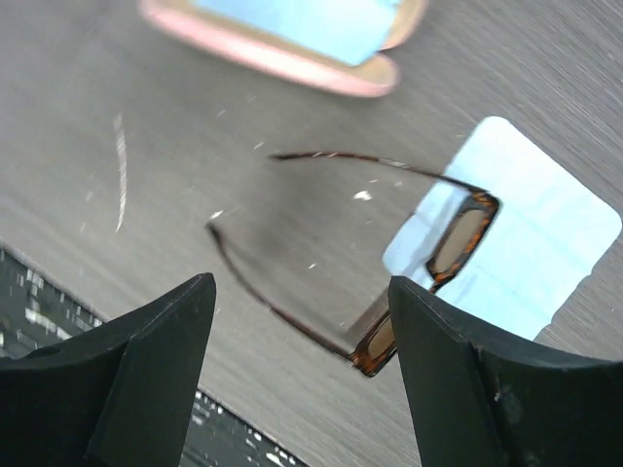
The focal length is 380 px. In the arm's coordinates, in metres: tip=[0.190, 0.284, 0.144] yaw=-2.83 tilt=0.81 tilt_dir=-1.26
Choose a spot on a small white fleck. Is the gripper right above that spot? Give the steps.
Small white fleck: pixel (364, 195)
Spot straight below the gripper: (304, 250)
Offset right in the picture ≈ 0.044 m
Offset up in the picture ≈ 0.040 m
Picture right, in the arm's axes = (cos(yaw), sin(yaw)) = (cos(-2.83), sin(-2.83)) = (-0.952, -0.307)
Picture up, in the arm's axes = (-sin(yaw), cos(yaw)) = (0.307, -0.952)
Move = offset right × picture right + offset up × picture up = 0.044 × (-0.952, -0.307) + 0.040 × (0.307, -0.952) = (-0.030, -0.052) m
New position = tip + move = (0.190, 0.284) + (-0.030, -0.052) = (0.160, 0.232) m
Distance to move = √((-0.030)² + (-0.052)²) = 0.060 m
Lined up (within 0.02 m)? 0.060 ≥ 0.02, so no
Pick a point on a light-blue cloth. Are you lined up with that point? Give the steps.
Light-blue cloth: pixel (347, 31)
Spot straight below the gripper: (304, 250)
Offset right in the picture ≈ 0.030 m
Offset up in the picture ≈ 0.148 m
Picture right, in the arm's axes = (cos(yaw), sin(yaw)) = (cos(-2.83), sin(-2.83)) = (-0.952, -0.307)
Picture up, in the arm's axes = (-sin(yaw), cos(yaw)) = (0.307, -0.952)
Move = offset right × picture right + offset up × picture up = 0.030 × (-0.952, -0.307) + 0.148 × (0.307, -0.952) = (0.017, -0.150) m
New position = tip + move = (0.190, 0.284) + (0.017, -0.150) = (0.207, 0.134) m
Distance to move = √(0.017² + (-0.150)²) = 0.151 m
Lined up (within 0.02 m)? 0.151 ≥ 0.02, so no
